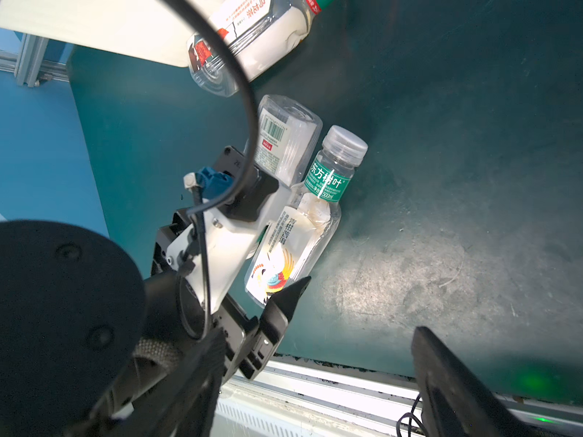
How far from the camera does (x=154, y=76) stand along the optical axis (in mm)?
457

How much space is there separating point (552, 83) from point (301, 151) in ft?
0.654

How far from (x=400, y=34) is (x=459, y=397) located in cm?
24.7

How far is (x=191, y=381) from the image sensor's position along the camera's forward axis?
0.267ft

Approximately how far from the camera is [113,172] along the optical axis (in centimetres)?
65.9

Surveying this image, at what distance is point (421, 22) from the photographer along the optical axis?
0.621ft

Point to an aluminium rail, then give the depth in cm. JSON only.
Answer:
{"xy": [341, 393], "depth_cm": 32.3}

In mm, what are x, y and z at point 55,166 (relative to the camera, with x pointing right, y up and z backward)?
(-616, 131, -701)

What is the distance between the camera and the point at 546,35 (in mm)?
145

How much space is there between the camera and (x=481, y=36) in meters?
0.166

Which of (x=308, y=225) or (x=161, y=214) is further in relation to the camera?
(x=161, y=214)

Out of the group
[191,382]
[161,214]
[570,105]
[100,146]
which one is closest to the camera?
[191,382]

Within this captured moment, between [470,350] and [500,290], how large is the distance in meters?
0.063

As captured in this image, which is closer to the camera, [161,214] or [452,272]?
[452,272]

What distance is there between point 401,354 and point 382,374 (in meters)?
0.043

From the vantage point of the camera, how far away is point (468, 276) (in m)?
0.207

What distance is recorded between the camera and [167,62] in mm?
355

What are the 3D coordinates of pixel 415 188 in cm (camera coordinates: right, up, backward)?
(11.7, 2.7, -21.9)

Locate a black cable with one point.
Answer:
(246, 94)

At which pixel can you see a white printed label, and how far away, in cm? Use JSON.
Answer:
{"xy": [288, 148], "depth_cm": 23.9}
